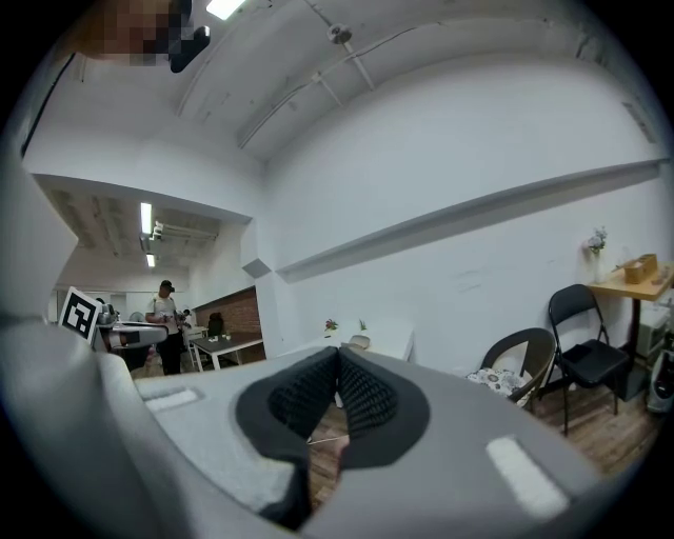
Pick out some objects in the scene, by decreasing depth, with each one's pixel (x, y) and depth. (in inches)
black office chair: [216, 323]; 117.9 in
wooden table: [222, 346]; 61.1 in

